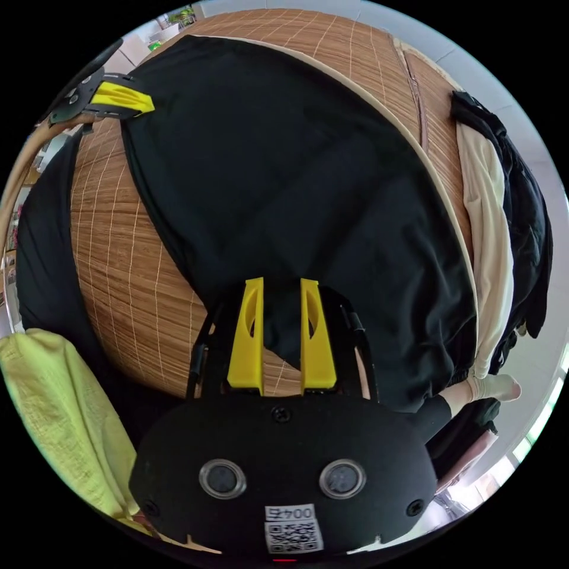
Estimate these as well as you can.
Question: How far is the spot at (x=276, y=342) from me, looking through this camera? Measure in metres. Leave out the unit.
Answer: 0.191

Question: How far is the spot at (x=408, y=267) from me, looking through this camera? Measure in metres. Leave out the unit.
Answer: 0.172

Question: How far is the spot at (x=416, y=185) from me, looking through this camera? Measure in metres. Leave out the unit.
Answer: 0.148

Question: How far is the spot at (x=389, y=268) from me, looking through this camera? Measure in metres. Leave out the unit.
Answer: 0.174

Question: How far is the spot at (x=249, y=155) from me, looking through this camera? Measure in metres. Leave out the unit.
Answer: 0.147

